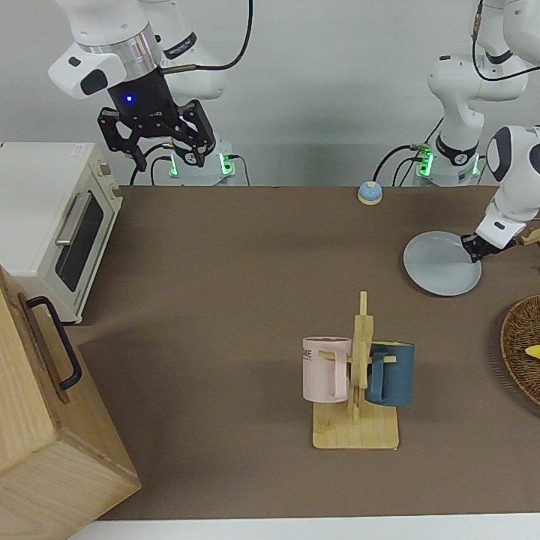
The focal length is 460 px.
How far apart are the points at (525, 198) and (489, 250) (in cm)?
22.5
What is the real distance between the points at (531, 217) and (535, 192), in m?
0.083
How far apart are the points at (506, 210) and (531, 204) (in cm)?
5.2
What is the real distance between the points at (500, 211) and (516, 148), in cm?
12.1
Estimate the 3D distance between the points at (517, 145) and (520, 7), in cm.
23.8
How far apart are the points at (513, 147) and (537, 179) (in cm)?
9.3
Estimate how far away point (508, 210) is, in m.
0.887
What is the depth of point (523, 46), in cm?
84.2
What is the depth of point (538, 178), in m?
0.801
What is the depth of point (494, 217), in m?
0.910
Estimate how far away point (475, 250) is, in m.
1.064
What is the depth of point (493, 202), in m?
0.917
